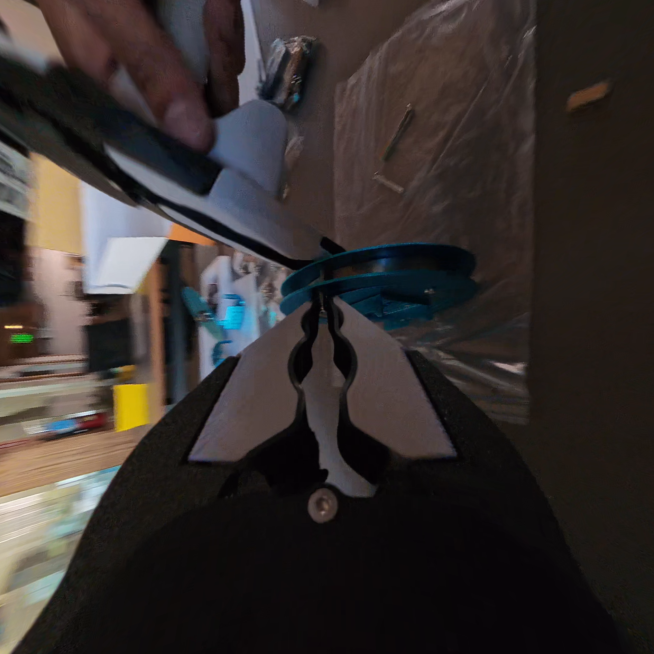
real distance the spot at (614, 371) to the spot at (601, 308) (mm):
32
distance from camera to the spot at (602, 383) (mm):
144
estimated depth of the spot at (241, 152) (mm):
123
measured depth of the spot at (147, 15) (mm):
99
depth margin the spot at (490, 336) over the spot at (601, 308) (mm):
40
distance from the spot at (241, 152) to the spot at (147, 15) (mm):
49
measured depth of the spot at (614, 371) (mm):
141
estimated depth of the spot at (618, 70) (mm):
139
